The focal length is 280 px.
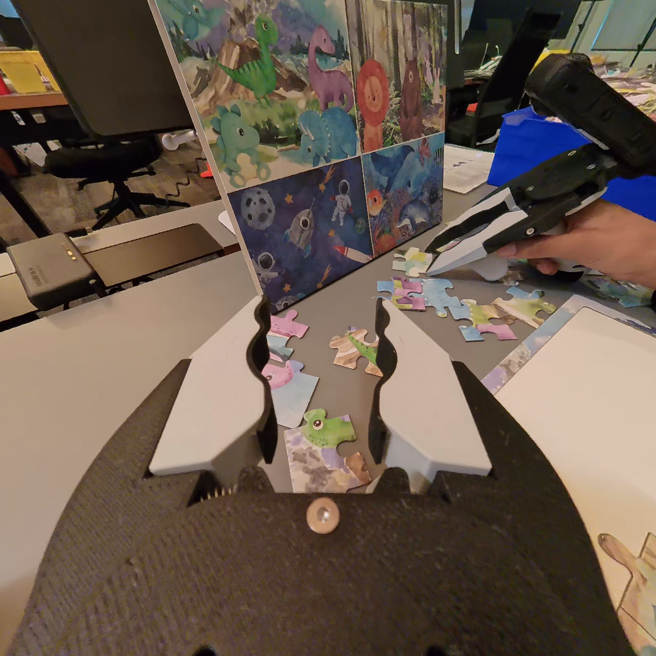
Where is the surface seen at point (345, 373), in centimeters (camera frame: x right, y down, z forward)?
(1.4, 3.7, 22.2)

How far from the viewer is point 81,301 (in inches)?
11.61

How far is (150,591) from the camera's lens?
0.04 meters

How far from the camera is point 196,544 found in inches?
1.82

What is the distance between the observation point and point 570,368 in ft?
0.73

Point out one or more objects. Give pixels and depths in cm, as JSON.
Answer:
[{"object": "upright picture box", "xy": [301, 142], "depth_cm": 23.5}, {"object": "white puzzle tray", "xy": [585, 390], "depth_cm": 20.8}, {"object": "office chair", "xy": [106, 160], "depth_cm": 146.8}, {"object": "grey table", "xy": [347, 294], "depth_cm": 29.2}, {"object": "blue bin", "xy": [532, 156], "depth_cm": 44.7}]

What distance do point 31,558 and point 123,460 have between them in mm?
161

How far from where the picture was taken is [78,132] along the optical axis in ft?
4.13

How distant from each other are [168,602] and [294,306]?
0.25 meters

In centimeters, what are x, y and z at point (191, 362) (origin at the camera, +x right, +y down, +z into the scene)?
(-4.5, 1.1, 9.1)

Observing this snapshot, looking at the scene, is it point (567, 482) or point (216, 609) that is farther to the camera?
point (567, 482)

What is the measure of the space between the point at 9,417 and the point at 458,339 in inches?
13.87

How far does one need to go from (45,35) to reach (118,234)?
0.882ft

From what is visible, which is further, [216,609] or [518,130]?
[518,130]

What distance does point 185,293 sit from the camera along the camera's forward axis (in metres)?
0.29

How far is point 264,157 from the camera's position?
0.22 meters

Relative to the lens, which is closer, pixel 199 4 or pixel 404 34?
pixel 199 4

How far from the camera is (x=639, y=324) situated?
255mm
